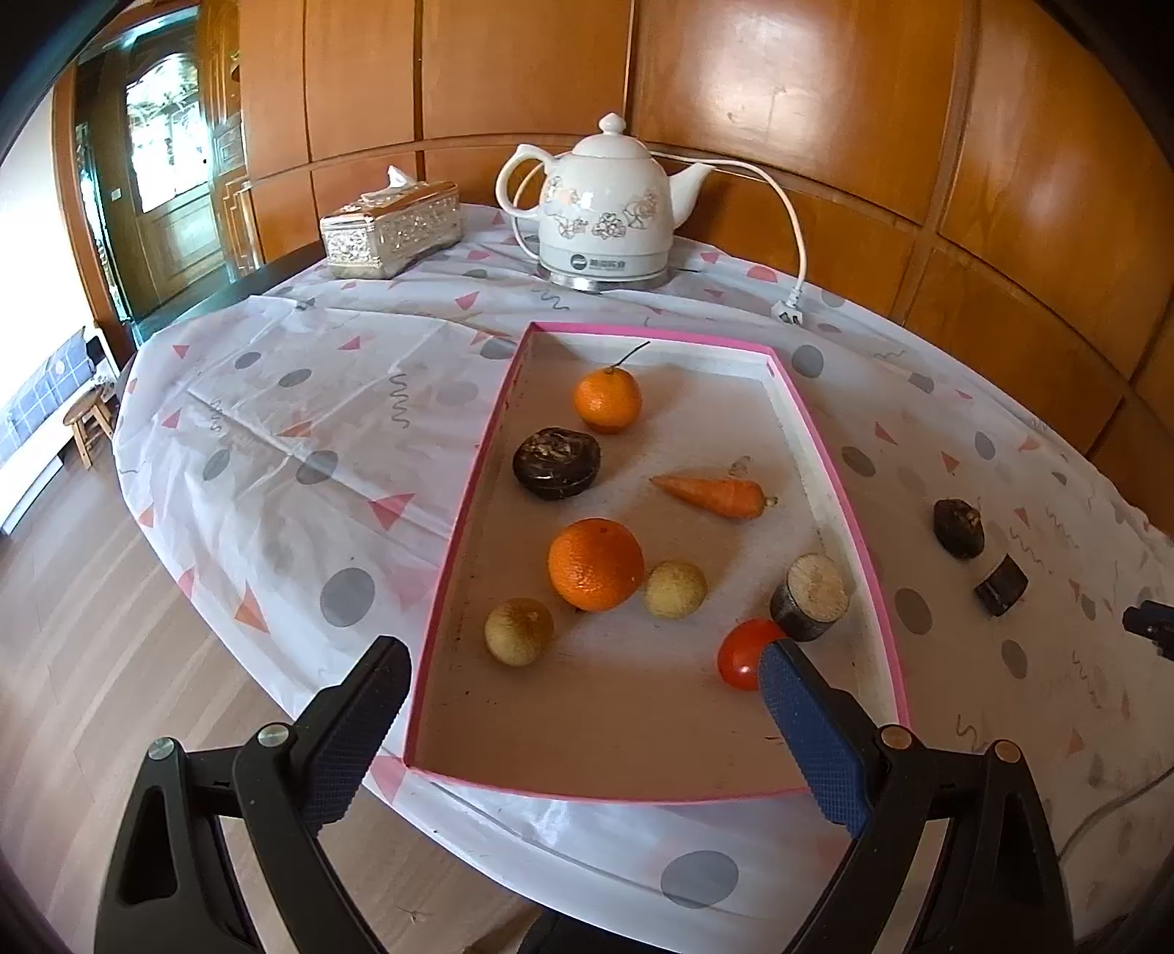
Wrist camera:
Which way the carrot moves to reach the tissue box @ (393, 227), left or right in the image: left.
Left/right direction to push the pink-rimmed tray @ (625, 710) to the tissue box @ (393, 227): left.
In distance from the camera, the white kettle compared with the pale yellow fruit @ (519, 627) is farther.
To place the carrot at the pale yellow fruit @ (519, 627), the robot would have to move it horizontally to the left in the image.
toward the white kettle, the camera-relative depth direction for the carrot: farther
Considering only the image's vertical axis, the way the tissue box @ (393, 227) lies from the pink-rimmed tray @ (625, 710) is up.
toward the tissue box @ (393, 227), the camera-relative depth direction for the carrot: farther
